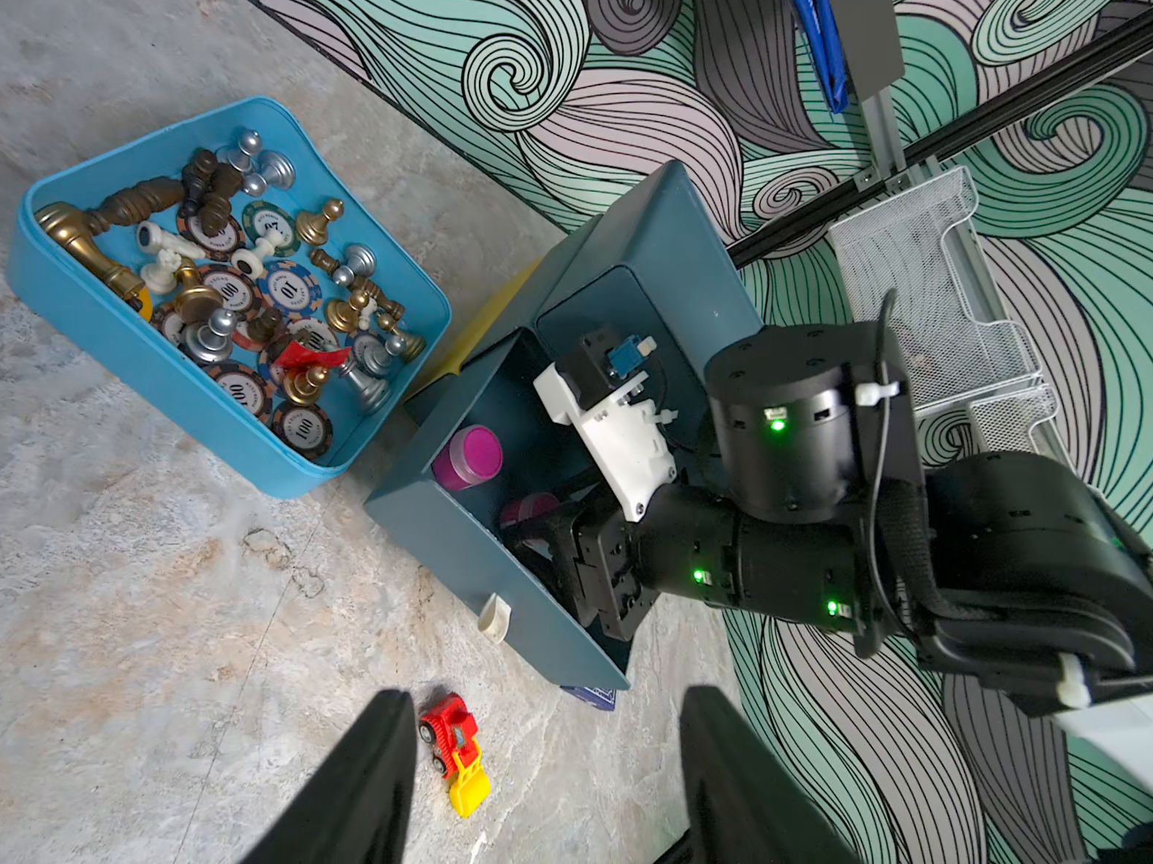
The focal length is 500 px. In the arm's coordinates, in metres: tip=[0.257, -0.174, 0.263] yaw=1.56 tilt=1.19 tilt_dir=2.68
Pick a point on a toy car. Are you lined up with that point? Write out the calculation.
Toy car: pixel (446, 724)
Spot straight below the gripper: (168, 727)
Offset right in the picture: about 0.155 m
Offset up in the picture: about 0.003 m
Picture right, in the arm's axes = (cos(yaw), sin(yaw)) = (cos(1.56), sin(1.56)) = (0.011, 1.000)
Picture up, in the arm's axes = (-sin(yaw), cos(yaw)) = (-1.000, 0.011)
Move = offset right * picture right + offset up * picture up = 0.155 * (0.011, 1.000) + 0.003 * (-1.000, 0.011) = (-0.001, 0.155) m
Target = tip + move = (0.257, -0.174) + (-0.001, 0.155) = (0.256, -0.019) m
Length of the move = sqrt((-0.001)^2 + 0.155^2) = 0.155 m
Lined up (within 0.02 m)? 0.155 >= 0.02, so no
